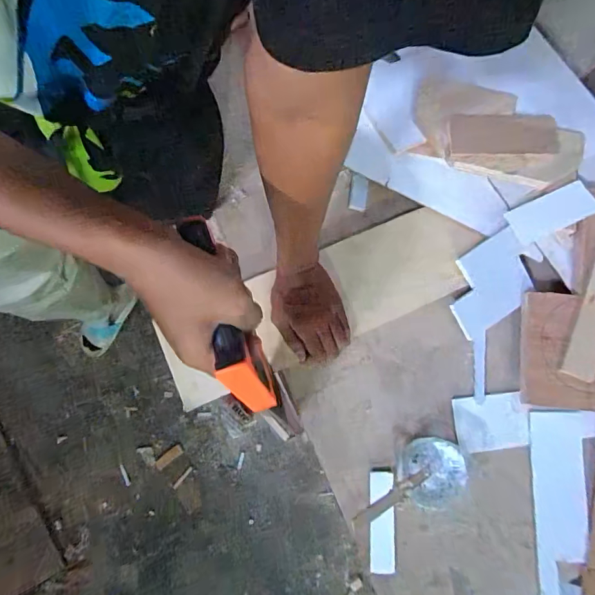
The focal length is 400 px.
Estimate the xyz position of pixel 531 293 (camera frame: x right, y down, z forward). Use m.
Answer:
(0.318, -0.005, 0.543)

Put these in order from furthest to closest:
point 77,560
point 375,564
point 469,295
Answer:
point 77,560, point 469,295, point 375,564

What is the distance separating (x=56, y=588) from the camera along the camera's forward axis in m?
1.080

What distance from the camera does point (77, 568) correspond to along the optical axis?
3.613ft

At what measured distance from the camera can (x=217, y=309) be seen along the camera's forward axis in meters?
0.254

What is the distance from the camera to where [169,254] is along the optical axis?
0.241 meters

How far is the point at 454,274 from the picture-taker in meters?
0.549

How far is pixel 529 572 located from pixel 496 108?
1.997 ft

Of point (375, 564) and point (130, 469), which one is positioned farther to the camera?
point (130, 469)

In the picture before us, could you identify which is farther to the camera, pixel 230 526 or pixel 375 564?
pixel 230 526

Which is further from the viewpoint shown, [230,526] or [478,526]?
[230,526]

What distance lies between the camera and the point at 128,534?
1139 mm

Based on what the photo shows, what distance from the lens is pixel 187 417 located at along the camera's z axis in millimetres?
1246

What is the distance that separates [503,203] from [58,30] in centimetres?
55.3

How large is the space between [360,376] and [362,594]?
93.9 cm

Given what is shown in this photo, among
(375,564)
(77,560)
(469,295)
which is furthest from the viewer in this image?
(77,560)

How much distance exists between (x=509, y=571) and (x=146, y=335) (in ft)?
3.652

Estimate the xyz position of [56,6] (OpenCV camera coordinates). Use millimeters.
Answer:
(-123, -149, 204)

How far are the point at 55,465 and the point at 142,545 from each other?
0.348m

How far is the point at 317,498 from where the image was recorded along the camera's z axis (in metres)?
1.199

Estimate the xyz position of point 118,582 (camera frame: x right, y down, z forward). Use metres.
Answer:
(-0.492, 0.784, 1.098)

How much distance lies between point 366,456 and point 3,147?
480 mm

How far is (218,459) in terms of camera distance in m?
1.224
